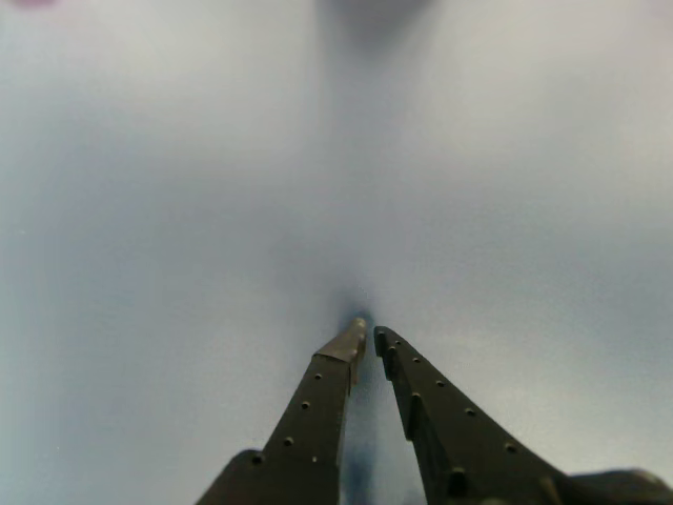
> How far is the blurred grey mat at pixel (x=158, y=209) from me, looking through this camera?
about 134 millimeters
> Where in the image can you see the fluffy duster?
fluffy duster not found
> What's the camera's distance to point (x=494, y=284)?
about 120 millimeters
